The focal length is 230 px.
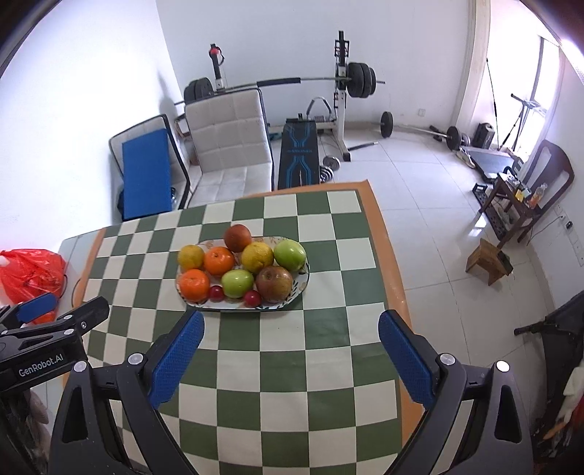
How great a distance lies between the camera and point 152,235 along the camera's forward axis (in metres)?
0.528

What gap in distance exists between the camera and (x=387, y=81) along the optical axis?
157.3 cm

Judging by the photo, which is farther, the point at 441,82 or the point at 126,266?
the point at 441,82

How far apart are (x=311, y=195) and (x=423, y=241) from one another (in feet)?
3.525

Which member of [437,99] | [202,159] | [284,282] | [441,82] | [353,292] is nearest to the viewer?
[284,282]

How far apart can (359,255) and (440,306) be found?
0.955 m

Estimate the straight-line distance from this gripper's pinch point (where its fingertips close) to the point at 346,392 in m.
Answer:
0.284

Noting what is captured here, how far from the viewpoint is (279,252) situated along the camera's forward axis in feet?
1.307

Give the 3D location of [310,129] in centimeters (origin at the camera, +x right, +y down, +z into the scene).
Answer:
(16.8, -97.8, 168.2)

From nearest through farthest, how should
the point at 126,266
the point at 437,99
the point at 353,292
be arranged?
1. the point at 353,292
2. the point at 126,266
3. the point at 437,99

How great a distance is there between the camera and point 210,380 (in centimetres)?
33.3

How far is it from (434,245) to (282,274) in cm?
128.3

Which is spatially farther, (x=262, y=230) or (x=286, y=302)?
(x=262, y=230)

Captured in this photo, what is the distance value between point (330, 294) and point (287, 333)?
0.351 ft

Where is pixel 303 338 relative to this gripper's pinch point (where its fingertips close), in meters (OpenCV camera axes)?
(0.022, 0.120, 0.238)

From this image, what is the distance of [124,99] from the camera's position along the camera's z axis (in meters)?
0.881

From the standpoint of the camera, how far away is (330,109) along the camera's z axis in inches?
69.55

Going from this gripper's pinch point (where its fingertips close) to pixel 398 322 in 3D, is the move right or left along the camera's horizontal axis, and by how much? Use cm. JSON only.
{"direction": "right", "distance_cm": 5.0}

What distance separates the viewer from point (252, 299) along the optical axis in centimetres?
37.4

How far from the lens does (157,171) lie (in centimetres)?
90.9

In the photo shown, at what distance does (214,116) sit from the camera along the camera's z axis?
90.2cm

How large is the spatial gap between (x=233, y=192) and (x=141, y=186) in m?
0.485

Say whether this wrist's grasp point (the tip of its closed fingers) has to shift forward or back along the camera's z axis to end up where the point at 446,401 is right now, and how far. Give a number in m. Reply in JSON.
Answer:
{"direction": "back", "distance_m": 0.083}

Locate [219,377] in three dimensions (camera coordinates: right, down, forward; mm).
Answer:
(-125, 228, 335)

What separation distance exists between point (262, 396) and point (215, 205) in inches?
18.07

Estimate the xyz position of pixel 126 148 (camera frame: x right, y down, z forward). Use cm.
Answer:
(-85.4, -51.9, 85.5)

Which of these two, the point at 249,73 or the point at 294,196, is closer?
the point at 294,196
